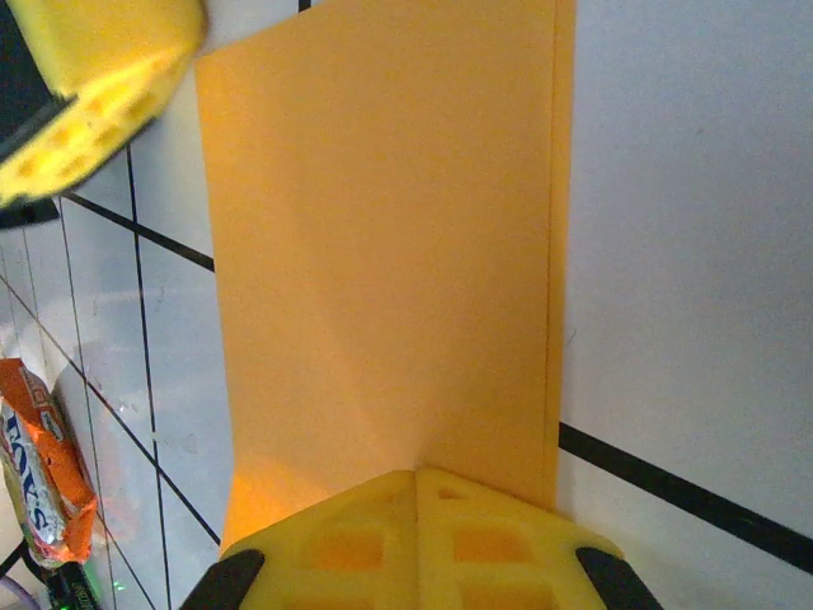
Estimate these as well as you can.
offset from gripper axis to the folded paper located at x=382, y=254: left by 6 millimeters, up by 42 millimeters
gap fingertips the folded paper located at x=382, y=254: 45 millimeters
